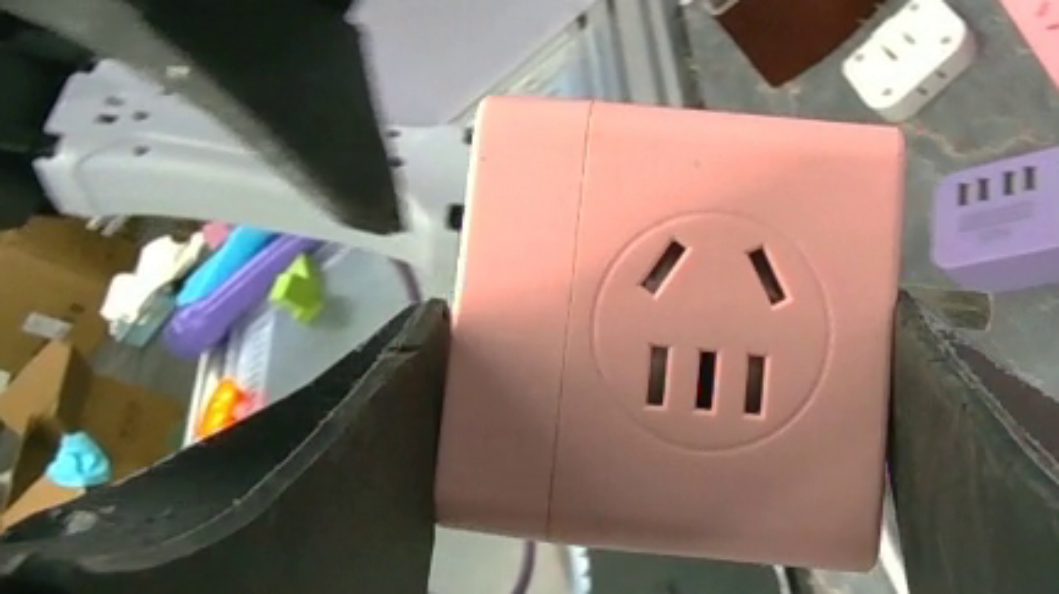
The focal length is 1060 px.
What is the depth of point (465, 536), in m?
0.63
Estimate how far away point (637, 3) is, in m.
0.79
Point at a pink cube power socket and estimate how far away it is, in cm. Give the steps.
Pixel: (668, 333)
Edge pixels: (653, 551), (692, 113)
Size in pixels = sqrt((692 - 653)**2 + (551 - 113)**2) = 440 px
Actual size ~ 5.6 cm
Depth = focal length * actual size / size in pixels = 1060 * 5.6 / 440 = 13.5 cm
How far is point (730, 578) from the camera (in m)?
0.49
